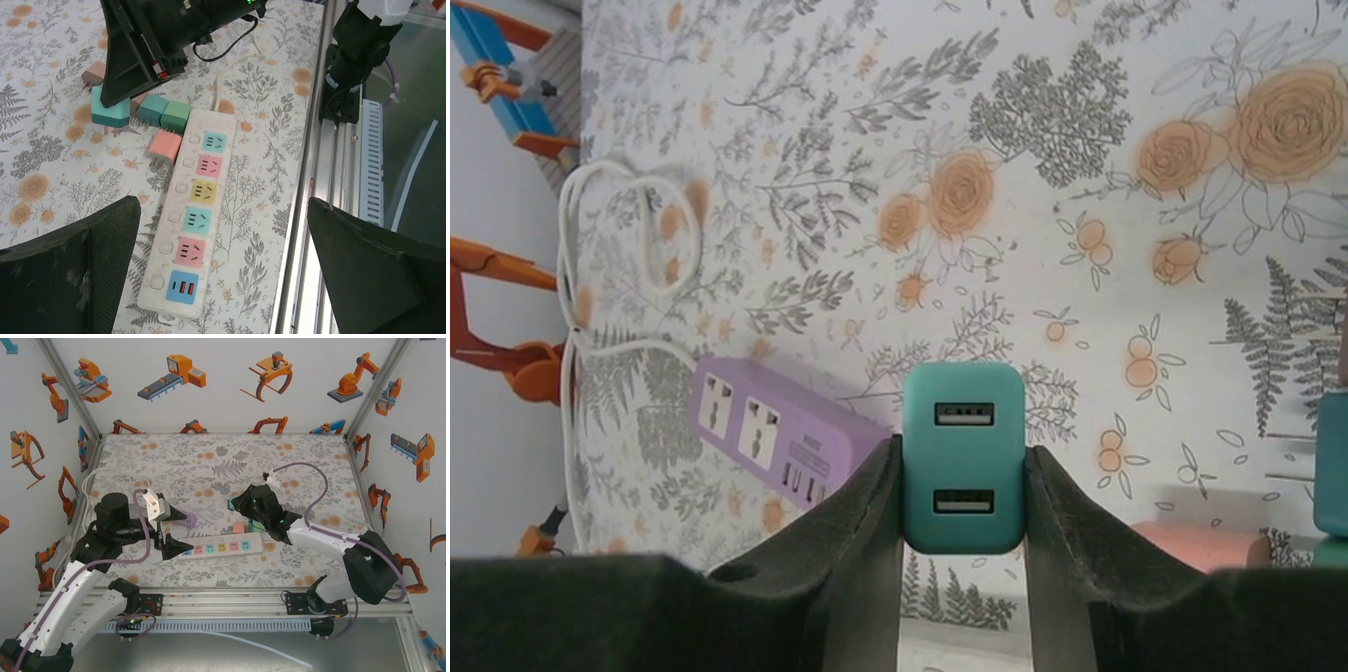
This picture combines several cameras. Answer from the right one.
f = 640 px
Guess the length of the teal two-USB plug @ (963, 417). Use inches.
Roughly 1.6in.
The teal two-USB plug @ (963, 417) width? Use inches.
Roughly 1.0in.
